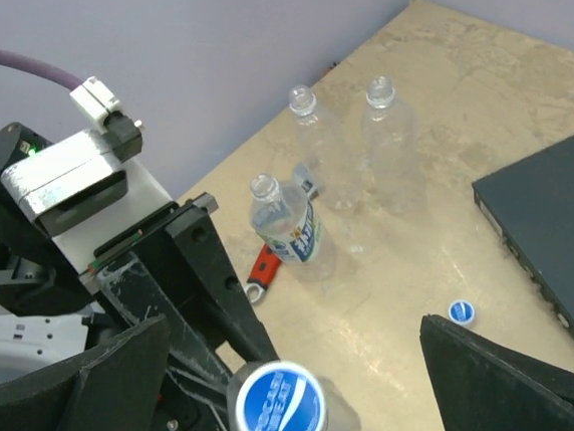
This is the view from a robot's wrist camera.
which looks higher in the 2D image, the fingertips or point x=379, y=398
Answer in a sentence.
The fingertips are higher in the 2D image.

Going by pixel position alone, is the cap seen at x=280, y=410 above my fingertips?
No.

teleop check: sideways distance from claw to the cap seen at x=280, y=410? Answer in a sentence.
Compared with the fingertips, the cap seen at x=280, y=410 sits off to the side by 0.005 m to the left.

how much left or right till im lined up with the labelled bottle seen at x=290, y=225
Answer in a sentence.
For the fingers to line up with the labelled bottle seen at x=290, y=225, the hand should shift 0.007 m to the left.

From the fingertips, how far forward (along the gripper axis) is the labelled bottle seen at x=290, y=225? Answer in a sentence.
Measured along the approach axis, the fingertips are short of the labelled bottle seen at x=290, y=225 by 0.278 m.

